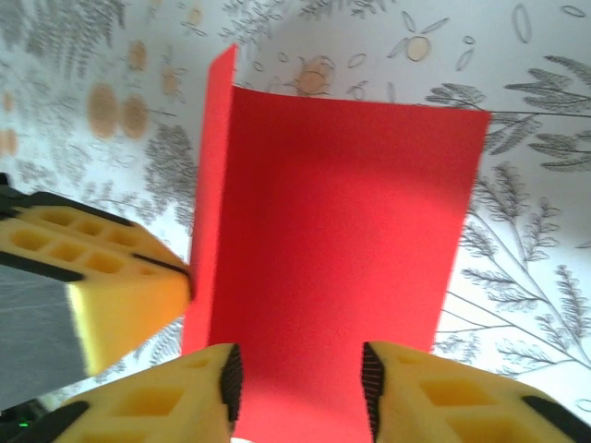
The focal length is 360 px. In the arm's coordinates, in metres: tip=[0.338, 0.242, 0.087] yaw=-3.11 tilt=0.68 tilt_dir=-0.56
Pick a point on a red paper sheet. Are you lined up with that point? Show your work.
Red paper sheet: at (333, 200)
Spot straight below the gripper: (397, 290)
Error right in the image ≈ -0.030 m
Error up in the image ≈ 0.038 m
Image right, in the arm's axes = (cos(yaw), sin(yaw)) = (cos(-3.11), sin(-3.11)) = (-1.000, -0.032)
Image up, in the arm's axes = (-sin(yaw), cos(yaw)) = (0.032, -1.000)
Move = error right × image right + error up × image up = -0.030 × (-1.000, -0.032) + 0.038 × (0.032, -1.000) = (0.031, -0.037) m
Goal = tip + move = (0.338, 0.242) + (0.031, -0.037) = (0.369, 0.205) m
Distance to move = √(0.031² + (-0.037)²) = 0.048 m
Lined up (within 0.02 m)? 0.048 ≥ 0.02, so no
